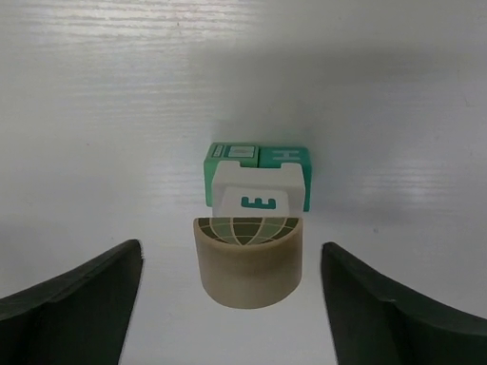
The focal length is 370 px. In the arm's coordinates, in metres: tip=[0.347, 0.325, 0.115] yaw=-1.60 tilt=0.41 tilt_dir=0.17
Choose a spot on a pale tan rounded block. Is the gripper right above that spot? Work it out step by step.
Pale tan rounded block: pixel (243, 276)
Where the gripper would land: (229, 250)
Error right in the image: about 0.007 m
Error up in the image: about -0.002 m
Image right, in the arm's axes = (cos(yaw), sin(yaw)) = (cos(-1.60), sin(-1.60)) = (-0.029, -1.000)
Image up, in the arm's axes = (-sin(yaw), cos(yaw)) = (1.000, -0.029)
Move = error right * image right + error up * image up = 0.007 * (-0.029, -1.000) + (-0.002) * (1.000, -0.029) = (-0.002, -0.007) m
New position = tip + move = (0.347, 0.325) + (-0.002, -0.007) = (0.345, 0.318) m
Distance to move = sqrt((-0.002)^2 + (-0.007)^2) = 0.007 m
Lined up (within 0.02 m)? 0.007 < 0.02, so yes
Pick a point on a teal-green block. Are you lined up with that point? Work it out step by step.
Teal-green block: pixel (272, 157)
Where the gripper would land: (229, 250)
Error right in the image: about 0.015 m
Error up in the image: about 0.011 m
Image right, in the arm's axes = (cos(yaw), sin(yaw)) = (cos(-1.60), sin(-1.60)) = (-0.029, -1.000)
Image up, in the arm's axes = (-sin(yaw), cos(yaw)) = (1.000, -0.029)
Move = error right * image right + error up * image up = 0.015 * (-0.029, -1.000) + 0.011 * (1.000, -0.029) = (0.011, -0.015) m
New position = tip + move = (0.347, 0.325) + (0.011, -0.015) = (0.358, 0.310) m
Distance to move = sqrt(0.011^2 + (-0.015)^2) = 0.019 m
Lined up (within 0.02 m)? 0.019 < 0.02, so yes
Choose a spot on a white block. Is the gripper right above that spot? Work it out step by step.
White block: pixel (285, 179)
Where the gripper would land: (229, 250)
Error right in the image: about 0.022 m
Error up in the image: about 0.011 m
Image right, in the arm's axes = (cos(yaw), sin(yaw)) = (cos(-1.60), sin(-1.60)) = (-0.029, -1.000)
Image up, in the arm's axes = (-sin(yaw), cos(yaw)) = (1.000, -0.029)
Move = error right * image right + error up * image up = 0.022 * (-0.029, -1.000) + 0.011 * (1.000, -0.029) = (0.010, -0.022) m
New position = tip + move = (0.347, 0.325) + (0.010, -0.022) = (0.357, 0.303) m
Distance to move = sqrt(0.010^2 + (-0.022)^2) = 0.024 m
Lined up (within 0.02 m)? 0.024 >= 0.02, so no
